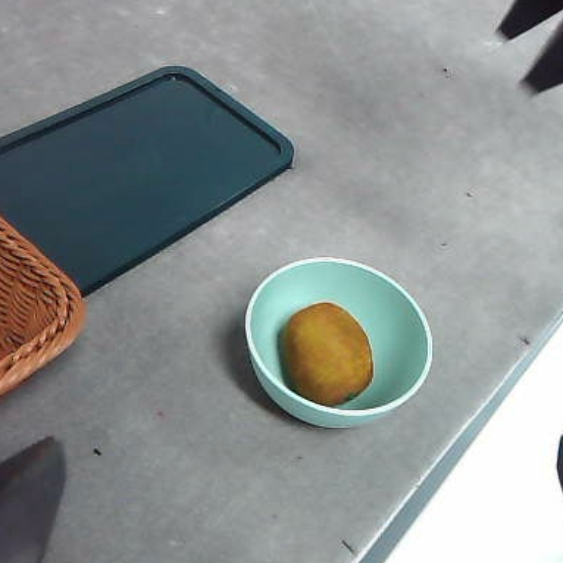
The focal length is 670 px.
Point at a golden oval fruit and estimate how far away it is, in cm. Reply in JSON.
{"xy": [327, 353], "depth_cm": 42.1}
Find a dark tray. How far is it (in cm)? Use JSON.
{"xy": [119, 169], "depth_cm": 54.3}
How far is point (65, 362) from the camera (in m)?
0.430
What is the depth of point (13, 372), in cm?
35.2
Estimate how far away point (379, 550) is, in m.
0.398
